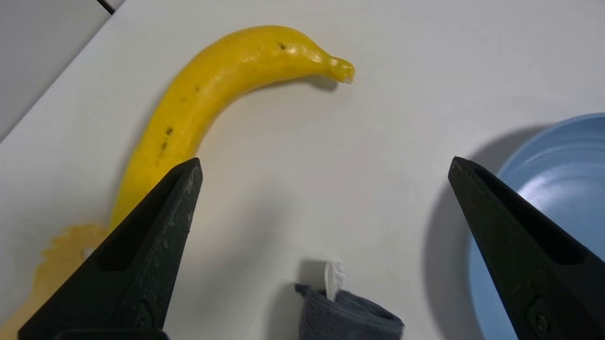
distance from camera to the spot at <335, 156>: 24.3 centimetres.
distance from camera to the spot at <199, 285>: 23.1 centimetres.
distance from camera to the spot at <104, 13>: 24.6 centimetres.
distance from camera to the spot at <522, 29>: 26.0 centimetres.
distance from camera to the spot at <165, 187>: 10.2 centimetres.
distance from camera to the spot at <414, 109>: 24.9 centimetres.
